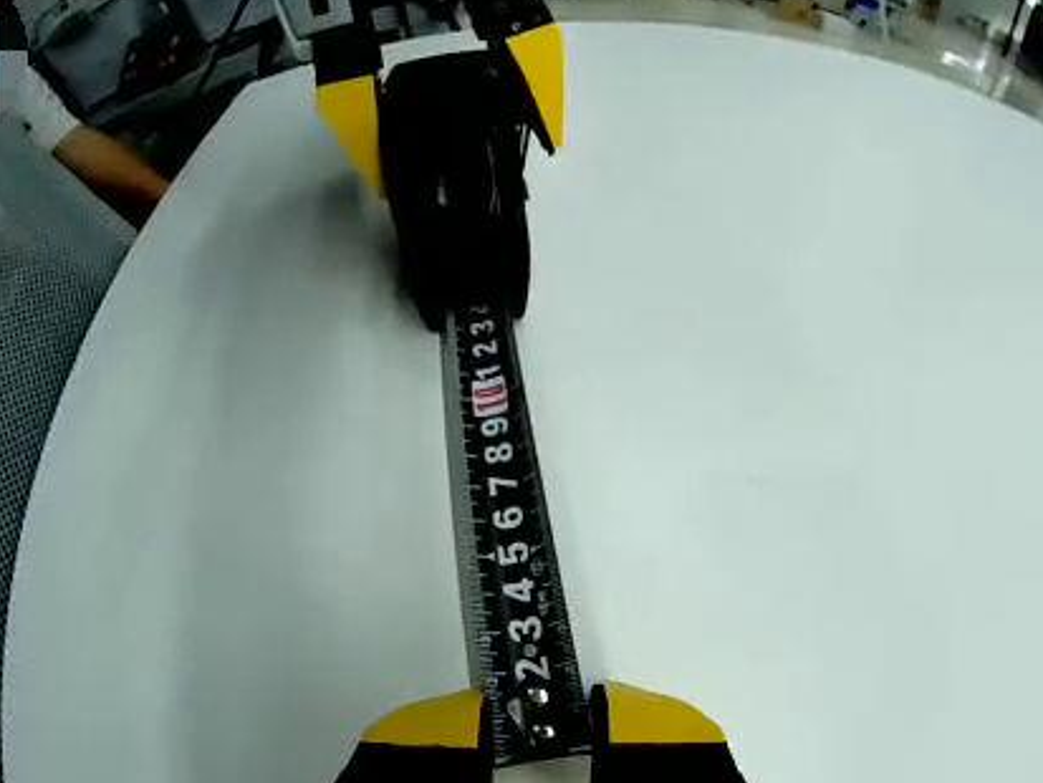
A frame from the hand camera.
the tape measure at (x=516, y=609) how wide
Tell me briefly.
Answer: The width of the tape measure at (x=516, y=609) is 2.4 centimeters.
